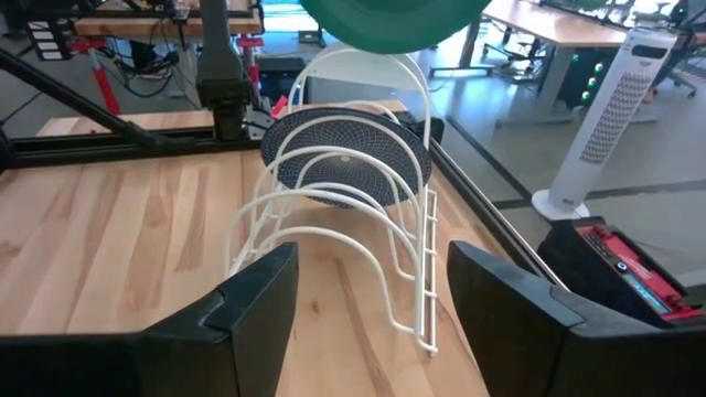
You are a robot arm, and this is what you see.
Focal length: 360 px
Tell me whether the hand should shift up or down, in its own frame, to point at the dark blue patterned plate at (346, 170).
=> down
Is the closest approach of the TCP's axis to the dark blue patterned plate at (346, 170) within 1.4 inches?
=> no
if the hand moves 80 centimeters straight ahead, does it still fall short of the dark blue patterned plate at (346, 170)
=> no
